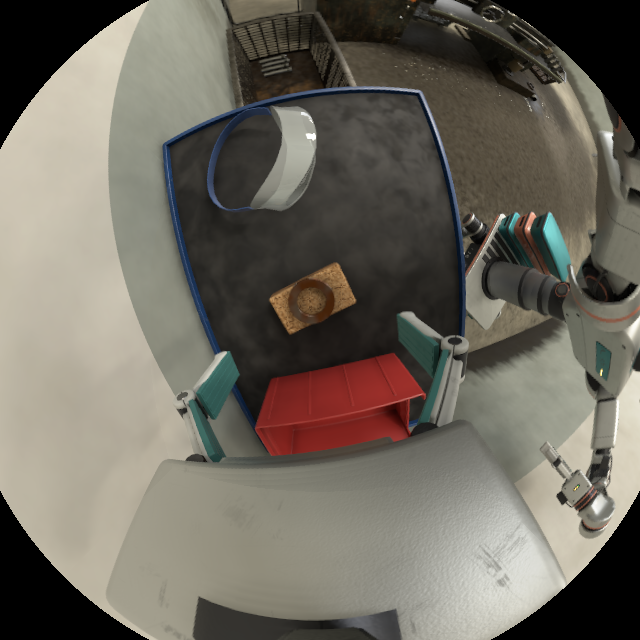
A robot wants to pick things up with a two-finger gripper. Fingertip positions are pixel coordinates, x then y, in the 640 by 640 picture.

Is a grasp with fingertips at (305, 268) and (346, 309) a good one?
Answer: Yes

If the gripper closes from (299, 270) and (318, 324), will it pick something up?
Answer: Yes

